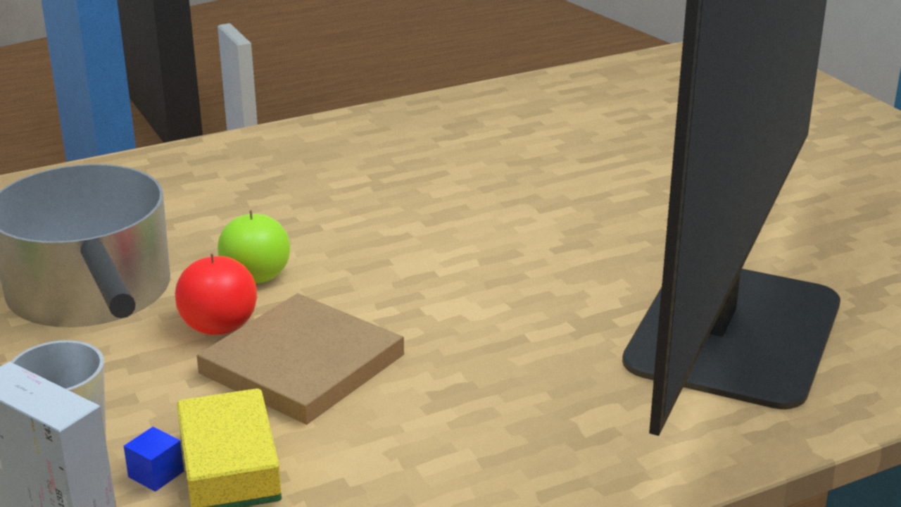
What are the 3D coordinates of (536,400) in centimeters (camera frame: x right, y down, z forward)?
(7.6, 13.1, 120.5)

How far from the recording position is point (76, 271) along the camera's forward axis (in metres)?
1.281

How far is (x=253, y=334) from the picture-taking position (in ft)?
4.133

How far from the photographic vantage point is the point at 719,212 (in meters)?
1.067

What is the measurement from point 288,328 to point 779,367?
0.453 meters

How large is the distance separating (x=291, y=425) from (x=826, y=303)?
1.767 feet

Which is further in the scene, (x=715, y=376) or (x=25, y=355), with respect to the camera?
(x=715, y=376)

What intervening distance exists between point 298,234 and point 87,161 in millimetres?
331

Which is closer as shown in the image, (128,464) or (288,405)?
(128,464)

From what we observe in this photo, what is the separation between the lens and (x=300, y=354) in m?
1.231

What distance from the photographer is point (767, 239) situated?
1.463 meters

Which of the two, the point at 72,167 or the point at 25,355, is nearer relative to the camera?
the point at 25,355

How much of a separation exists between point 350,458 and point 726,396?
1.115 ft

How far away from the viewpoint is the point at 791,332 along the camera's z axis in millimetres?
1283

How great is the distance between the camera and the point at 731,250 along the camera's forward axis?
3.809 feet

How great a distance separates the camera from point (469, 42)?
15.297ft

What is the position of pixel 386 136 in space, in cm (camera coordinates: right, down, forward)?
(-8.1, -14.6, 169.7)

